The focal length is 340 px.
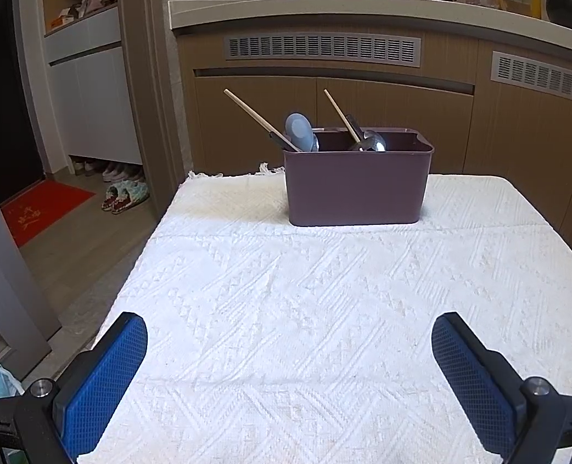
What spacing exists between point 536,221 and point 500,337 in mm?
259

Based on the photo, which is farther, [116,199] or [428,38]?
[116,199]

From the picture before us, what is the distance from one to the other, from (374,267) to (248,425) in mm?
219

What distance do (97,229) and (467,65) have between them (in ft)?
5.105

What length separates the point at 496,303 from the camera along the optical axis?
303 mm

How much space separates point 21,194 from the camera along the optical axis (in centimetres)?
175.4

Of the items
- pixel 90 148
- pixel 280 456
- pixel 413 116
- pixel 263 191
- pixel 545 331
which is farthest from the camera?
pixel 90 148

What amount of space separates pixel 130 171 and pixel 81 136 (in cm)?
44.2

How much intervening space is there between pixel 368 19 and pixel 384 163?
1.936 feet

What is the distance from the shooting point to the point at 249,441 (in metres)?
0.214

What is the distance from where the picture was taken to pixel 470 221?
0.431 m

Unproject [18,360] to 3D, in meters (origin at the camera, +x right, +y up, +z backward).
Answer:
(-0.764, -0.380, -0.692)

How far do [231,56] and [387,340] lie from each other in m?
0.967

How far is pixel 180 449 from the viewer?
205 millimetres

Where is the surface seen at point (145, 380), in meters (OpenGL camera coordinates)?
(-0.121, -0.130, -0.255)

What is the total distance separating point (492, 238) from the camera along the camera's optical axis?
0.393 meters

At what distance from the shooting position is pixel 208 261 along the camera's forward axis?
15.33 inches

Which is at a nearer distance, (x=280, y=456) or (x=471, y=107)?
(x=280, y=456)

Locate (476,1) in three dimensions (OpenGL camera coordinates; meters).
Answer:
(0.755, 0.904, -0.947)

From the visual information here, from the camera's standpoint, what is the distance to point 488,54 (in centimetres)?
64.7

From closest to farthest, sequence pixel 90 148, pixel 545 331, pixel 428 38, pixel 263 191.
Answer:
pixel 545 331
pixel 263 191
pixel 428 38
pixel 90 148

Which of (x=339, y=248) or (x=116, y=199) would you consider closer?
(x=339, y=248)

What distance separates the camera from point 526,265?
345 mm
